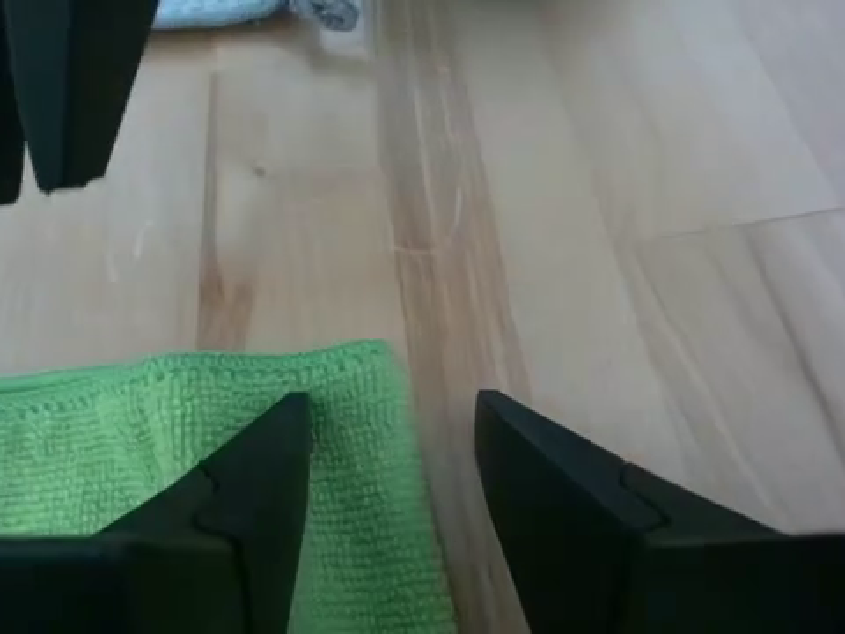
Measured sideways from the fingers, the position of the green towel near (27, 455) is 8 cm to the left.
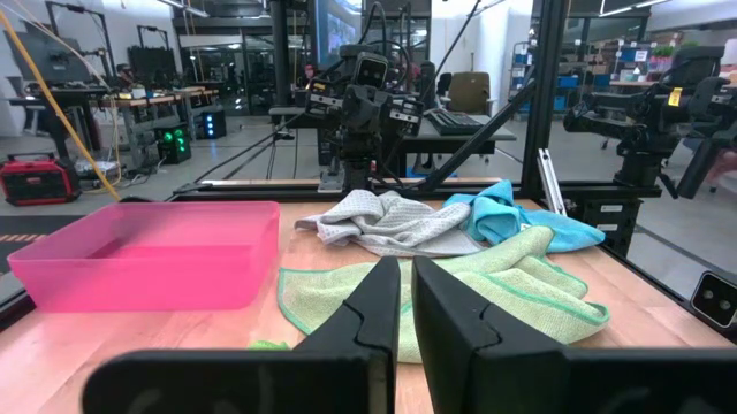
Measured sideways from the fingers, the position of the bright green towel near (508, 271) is 13 cm to the right.
